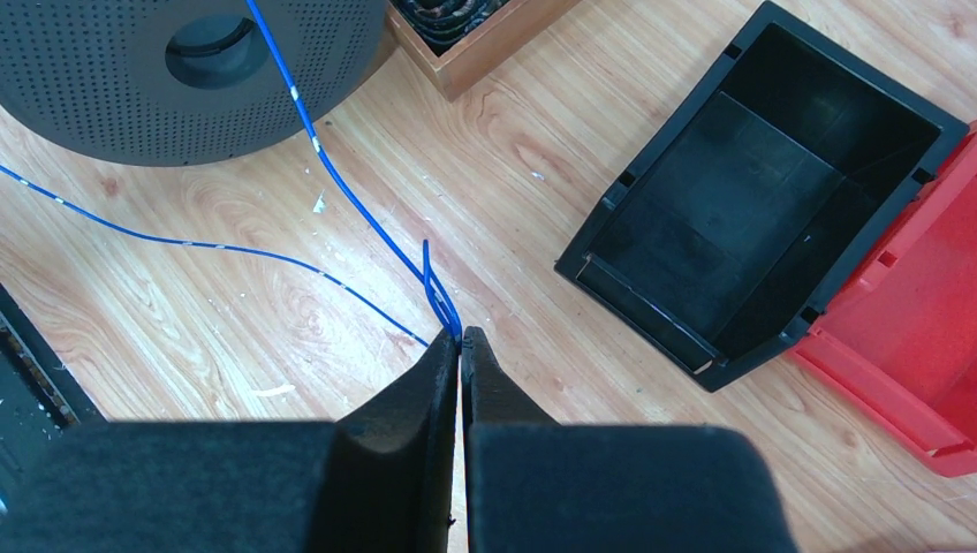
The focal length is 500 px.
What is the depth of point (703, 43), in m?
0.343
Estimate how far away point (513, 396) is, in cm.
9.0
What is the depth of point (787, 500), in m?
0.308
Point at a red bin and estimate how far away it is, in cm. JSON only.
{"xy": [910, 346], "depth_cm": 30.7}
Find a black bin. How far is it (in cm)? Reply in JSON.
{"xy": [749, 230], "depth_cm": 32.5}
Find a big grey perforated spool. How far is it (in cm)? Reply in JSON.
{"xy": [173, 69], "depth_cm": 26.9}
